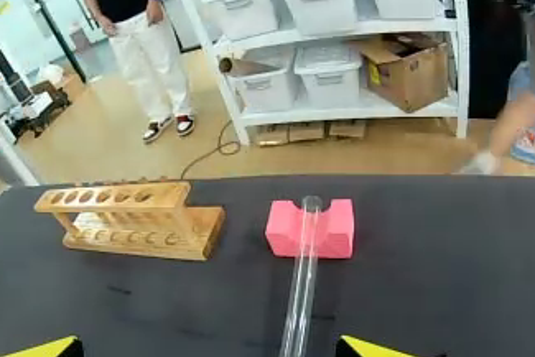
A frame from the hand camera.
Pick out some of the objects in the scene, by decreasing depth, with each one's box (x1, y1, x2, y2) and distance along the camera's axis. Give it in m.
cardboard box: [254, 125, 288, 146]; 1.786 m
cardboard box: [288, 122, 326, 143]; 1.670 m
cardboard box: [329, 120, 367, 140]; 1.594 m
white plastic bin: [229, 48, 298, 112]; 1.566 m
white metal shelf: [240, 87, 458, 127]; 1.424 m
white plastic bin: [295, 43, 361, 109]; 1.367 m
cardboard box: [354, 33, 449, 112]; 1.171 m
wooden test tube rack: [35, 181, 226, 260]; 0.423 m
pink block: [265, 199, 354, 258]; 0.302 m

